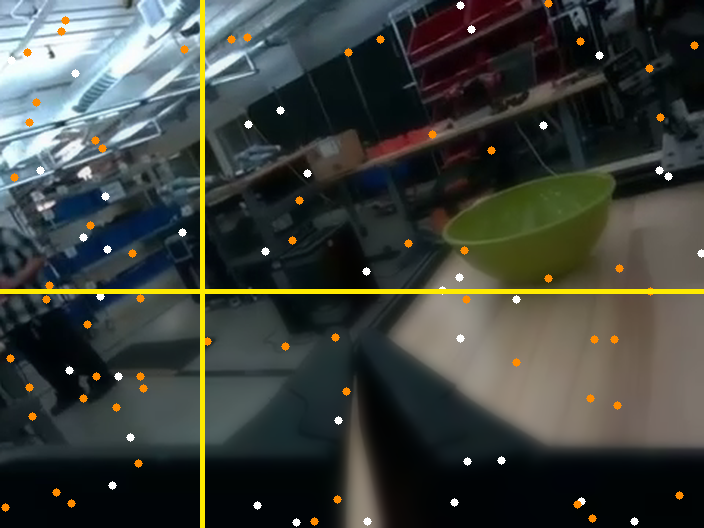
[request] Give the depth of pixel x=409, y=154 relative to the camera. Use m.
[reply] 2.78
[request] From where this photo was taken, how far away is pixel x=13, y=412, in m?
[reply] 1.93
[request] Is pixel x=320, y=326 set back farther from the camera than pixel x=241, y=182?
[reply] No.
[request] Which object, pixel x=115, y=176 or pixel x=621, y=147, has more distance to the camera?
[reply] pixel x=115, y=176
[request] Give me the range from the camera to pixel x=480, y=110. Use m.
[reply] 2.75
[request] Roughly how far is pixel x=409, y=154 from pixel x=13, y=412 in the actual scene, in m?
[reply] 2.35
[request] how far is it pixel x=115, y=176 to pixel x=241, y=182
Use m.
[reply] 2.17
